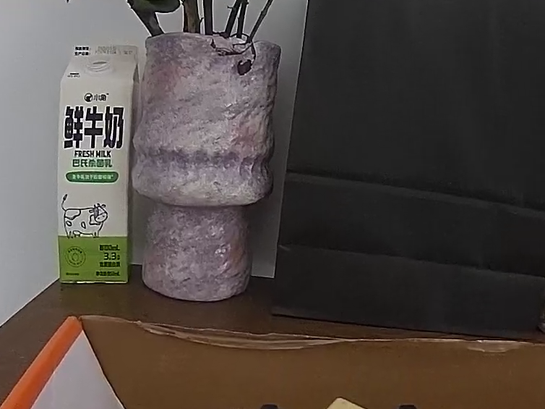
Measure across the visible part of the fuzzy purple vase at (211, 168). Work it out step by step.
Actual span ≈ 12.4 cm
Endpoints: (134, 163), (270, 172)
Span in pixels = √((270 - 134)² + (172 - 163)²) = 136 px
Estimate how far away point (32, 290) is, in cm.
60.2
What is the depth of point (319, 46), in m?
0.42
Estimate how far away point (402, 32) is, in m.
0.43
